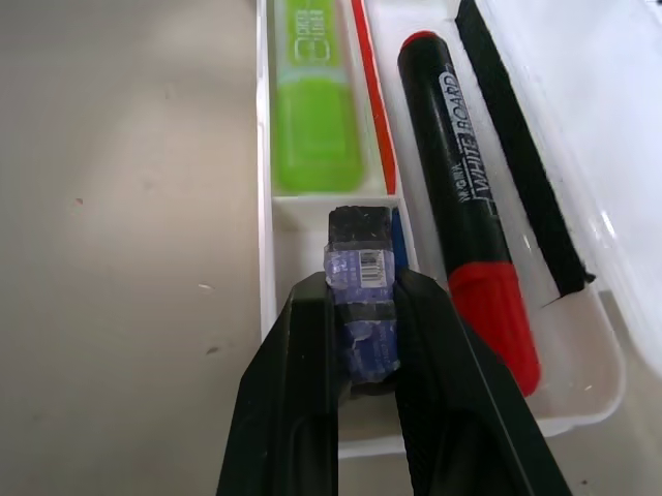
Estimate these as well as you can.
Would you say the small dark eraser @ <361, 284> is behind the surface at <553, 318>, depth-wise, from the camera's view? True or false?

false

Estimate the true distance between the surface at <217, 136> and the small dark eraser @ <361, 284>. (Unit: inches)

Just about 3 in.

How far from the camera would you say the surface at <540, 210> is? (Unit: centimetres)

It's 12 cm away.

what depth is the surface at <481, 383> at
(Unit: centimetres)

Estimated at 6 cm.

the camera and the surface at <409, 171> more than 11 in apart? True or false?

false

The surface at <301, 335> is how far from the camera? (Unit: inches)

Looks like 3 in.

